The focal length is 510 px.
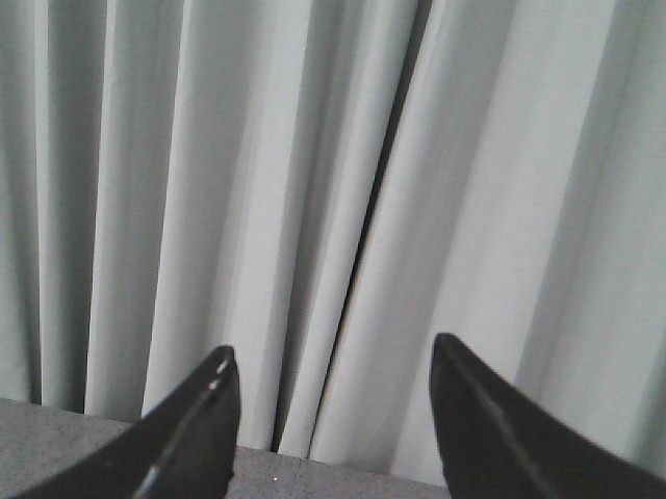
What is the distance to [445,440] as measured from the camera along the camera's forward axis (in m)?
0.101

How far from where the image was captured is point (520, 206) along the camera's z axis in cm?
61.0

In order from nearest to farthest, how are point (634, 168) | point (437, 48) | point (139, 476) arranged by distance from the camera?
point (139, 476) → point (437, 48) → point (634, 168)

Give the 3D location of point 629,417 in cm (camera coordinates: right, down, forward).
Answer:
(37.4, 22.5, 64.6)

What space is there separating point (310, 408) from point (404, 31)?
482mm

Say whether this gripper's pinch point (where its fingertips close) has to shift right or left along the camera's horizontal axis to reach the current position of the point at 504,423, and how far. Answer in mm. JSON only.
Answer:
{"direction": "right", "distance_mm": 23}

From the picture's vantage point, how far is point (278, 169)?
0.617 m

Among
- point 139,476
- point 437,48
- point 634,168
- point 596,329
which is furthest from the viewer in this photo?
point 596,329

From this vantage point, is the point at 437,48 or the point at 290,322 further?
the point at 290,322

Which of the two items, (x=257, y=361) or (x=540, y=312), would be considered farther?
(x=257, y=361)

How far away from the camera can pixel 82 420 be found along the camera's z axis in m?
0.706

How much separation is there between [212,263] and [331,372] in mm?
215

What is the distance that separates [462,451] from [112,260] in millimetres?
670

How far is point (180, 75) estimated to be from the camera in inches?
23.43

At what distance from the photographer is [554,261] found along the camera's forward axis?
0.612m

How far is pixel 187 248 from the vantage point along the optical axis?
2.182ft

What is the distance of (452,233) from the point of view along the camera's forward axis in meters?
0.651

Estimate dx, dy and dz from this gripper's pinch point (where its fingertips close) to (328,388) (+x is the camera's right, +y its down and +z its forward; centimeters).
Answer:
(-0.5, 16.8, 56.6)

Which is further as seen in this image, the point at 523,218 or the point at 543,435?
the point at 523,218

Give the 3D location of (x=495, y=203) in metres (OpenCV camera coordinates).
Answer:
(0.201, -0.042, 0.622)

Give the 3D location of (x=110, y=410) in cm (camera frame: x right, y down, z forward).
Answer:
(-31.5, 24.8, 74.4)

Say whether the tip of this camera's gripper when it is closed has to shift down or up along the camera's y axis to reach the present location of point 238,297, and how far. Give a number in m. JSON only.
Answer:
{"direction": "down", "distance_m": 0.047}

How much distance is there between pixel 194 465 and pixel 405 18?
57.1 centimetres

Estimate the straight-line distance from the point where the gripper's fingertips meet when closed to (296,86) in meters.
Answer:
0.516

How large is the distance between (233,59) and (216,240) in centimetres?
23.0

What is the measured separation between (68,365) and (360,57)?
1.914ft

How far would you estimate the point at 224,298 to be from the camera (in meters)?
0.693
